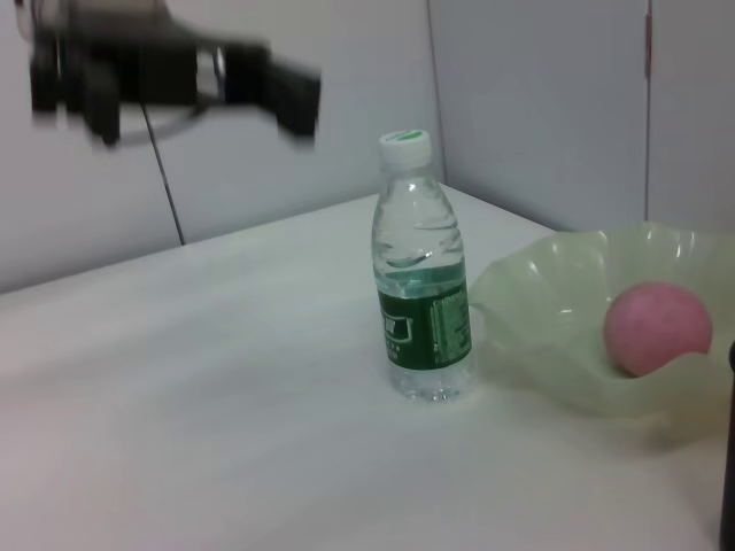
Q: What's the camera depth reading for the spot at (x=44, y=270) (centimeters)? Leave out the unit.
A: 80.1
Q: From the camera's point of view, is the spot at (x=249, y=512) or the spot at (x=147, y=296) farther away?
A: spot at (x=147, y=296)
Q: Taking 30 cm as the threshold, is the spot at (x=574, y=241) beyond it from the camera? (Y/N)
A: Y
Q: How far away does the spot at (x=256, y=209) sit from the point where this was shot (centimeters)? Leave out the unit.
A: 88.5
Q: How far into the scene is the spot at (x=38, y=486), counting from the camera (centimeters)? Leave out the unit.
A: 45.6
